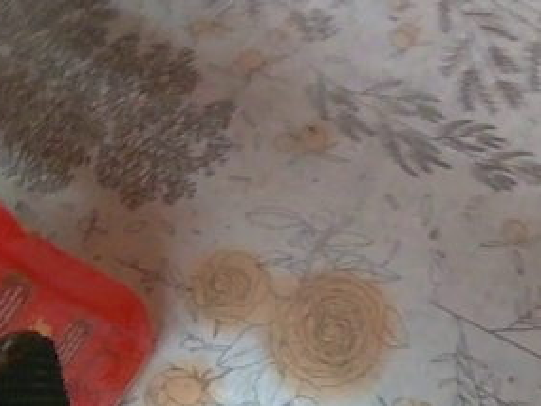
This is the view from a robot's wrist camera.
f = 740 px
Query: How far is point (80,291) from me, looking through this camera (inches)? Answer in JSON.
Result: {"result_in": 8.6}
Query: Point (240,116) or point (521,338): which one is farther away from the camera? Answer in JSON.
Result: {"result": "point (240,116)"}
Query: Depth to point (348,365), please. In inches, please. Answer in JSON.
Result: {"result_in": 10.4}
